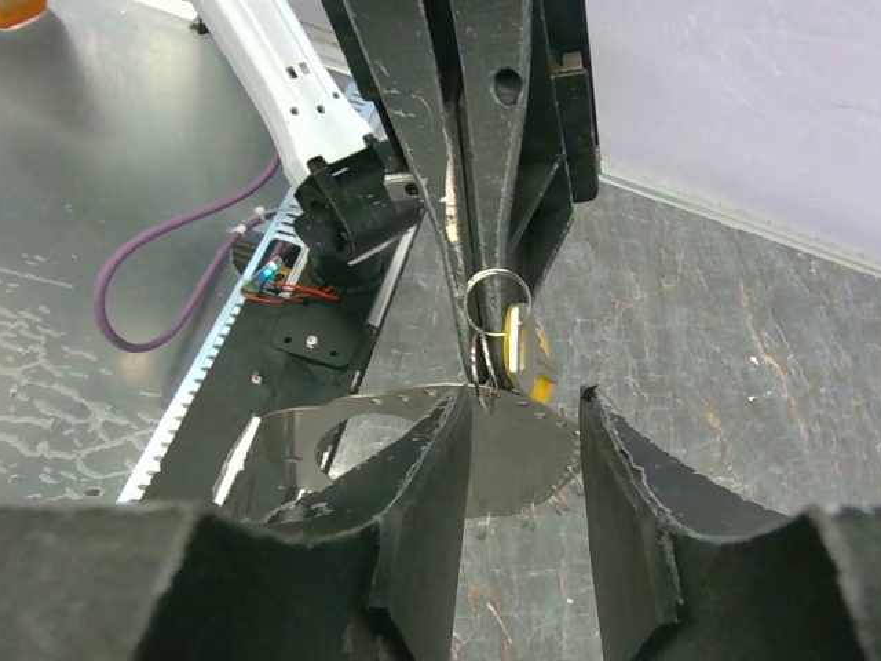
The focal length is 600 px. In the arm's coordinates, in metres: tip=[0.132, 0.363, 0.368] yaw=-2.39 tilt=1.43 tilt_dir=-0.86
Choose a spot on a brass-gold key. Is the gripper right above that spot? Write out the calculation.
Brass-gold key: pixel (529, 354)
Spot straight below the gripper: (395, 586)
Gap right in the image ≈ 0.004 m
Gap up in the image ≈ 0.019 m
Image right, in the arm's axes = (cos(yaw), sin(yaw)) = (cos(-2.39), sin(-2.39)) = (-0.731, -0.683)
Image up, in the arm's axes = (-sin(yaw), cos(yaw)) = (0.683, -0.731)
Move = gap right * image right + gap up * image up = 0.004 * (-0.731, -0.683) + 0.019 * (0.683, -0.731) = (0.010, -0.017) m
Goal = tip + move = (0.132, 0.363) + (0.010, -0.017) = (0.142, 0.346) m
Distance to move = sqrt(0.010^2 + (-0.017)^2) = 0.01972 m
Lined up (within 0.02 m)? 0.01972 < 0.02, so yes
